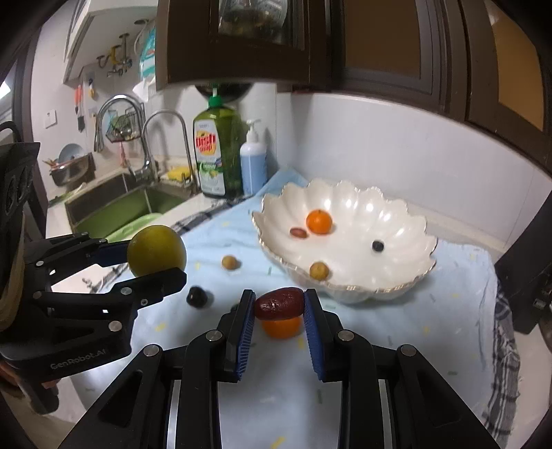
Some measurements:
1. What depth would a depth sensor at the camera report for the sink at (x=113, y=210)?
23.7 inches
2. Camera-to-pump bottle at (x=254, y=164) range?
17.7 inches
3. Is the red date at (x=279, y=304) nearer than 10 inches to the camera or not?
yes
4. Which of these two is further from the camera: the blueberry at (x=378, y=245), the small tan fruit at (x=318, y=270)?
the blueberry
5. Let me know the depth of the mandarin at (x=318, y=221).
14.1 inches
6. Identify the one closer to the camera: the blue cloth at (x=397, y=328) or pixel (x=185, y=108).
the blue cloth at (x=397, y=328)
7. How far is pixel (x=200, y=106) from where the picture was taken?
20.3 inches
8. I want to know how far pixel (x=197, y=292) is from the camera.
9.8 inches
